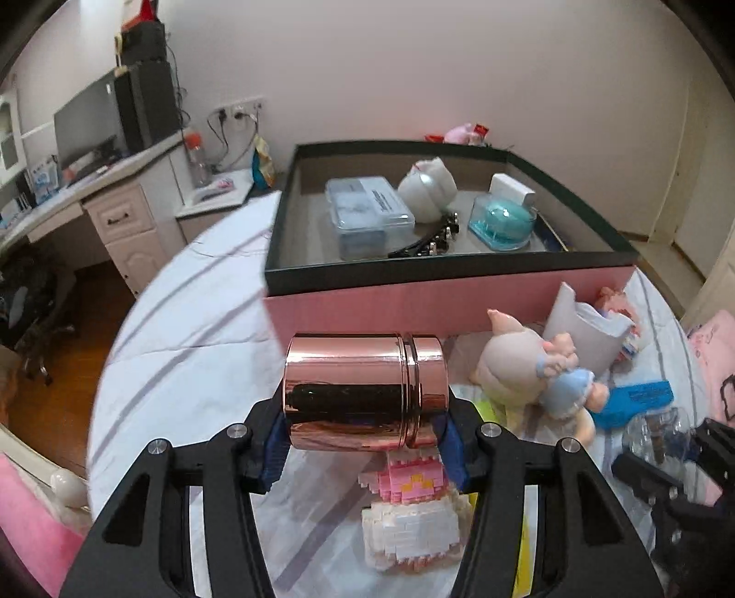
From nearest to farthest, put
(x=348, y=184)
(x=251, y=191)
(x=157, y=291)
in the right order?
(x=157, y=291) < (x=348, y=184) < (x=251, y=191)

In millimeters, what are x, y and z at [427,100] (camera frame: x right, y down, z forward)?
(315, -939, 1051)

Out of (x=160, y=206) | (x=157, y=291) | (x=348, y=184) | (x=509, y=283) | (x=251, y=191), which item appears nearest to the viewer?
(x=509, y=283)

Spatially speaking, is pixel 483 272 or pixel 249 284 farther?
pixel 249 284

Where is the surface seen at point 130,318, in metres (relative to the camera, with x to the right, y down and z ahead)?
(-0.188, 0.013, 0.175)

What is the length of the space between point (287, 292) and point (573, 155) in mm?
2027

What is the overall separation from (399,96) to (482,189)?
106.0 cm

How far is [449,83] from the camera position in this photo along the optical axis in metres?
0.987

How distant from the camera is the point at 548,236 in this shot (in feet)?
0.744

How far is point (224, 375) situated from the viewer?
0.145 meters

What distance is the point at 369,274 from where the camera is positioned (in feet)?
0.415

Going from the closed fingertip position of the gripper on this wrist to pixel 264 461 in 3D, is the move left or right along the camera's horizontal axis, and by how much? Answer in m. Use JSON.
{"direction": "left", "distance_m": 0.027}

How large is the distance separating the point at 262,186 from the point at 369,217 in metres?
1.063

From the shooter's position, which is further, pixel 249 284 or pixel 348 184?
pixel 348 184

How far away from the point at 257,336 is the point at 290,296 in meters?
0.055

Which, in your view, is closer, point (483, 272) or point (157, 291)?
point (483, 272)

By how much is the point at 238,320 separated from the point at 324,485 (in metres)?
0.116

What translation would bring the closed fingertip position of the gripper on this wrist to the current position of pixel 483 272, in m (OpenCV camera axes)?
(0.062, -0.050, 0.001)

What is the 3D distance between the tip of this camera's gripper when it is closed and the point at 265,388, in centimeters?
5.3

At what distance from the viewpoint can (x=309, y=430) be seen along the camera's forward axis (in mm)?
82

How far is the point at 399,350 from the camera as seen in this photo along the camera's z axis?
0.090 meters

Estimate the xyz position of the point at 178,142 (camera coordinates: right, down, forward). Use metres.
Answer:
(-0.758, -0.668, 0.862)

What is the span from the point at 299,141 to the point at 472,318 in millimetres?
1281

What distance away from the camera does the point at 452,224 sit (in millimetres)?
229

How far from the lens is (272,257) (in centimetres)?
13.7

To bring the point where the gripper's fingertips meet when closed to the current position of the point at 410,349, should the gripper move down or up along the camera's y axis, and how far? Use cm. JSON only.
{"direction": "up", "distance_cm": 1.9}

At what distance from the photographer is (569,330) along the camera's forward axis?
0.122 metres
